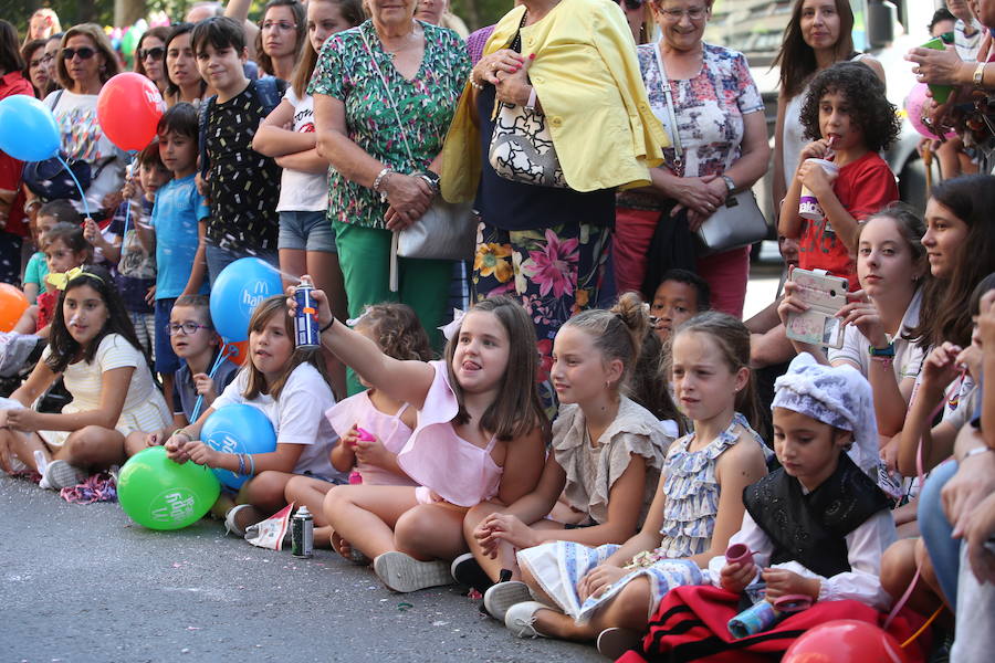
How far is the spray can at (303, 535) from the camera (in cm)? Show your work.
Edge pixels: (303, 506), (302, 558)
True size ~ 19.4 cm
Size in pixels = sqrt((303 - 302)**2 + (558 - 506)**2) = 52 px
Focal length ~ 2430 px
Distance from the camera = focal length * true size / size in pixels = 2430 * 19.4 / 52 = 906.6 cm
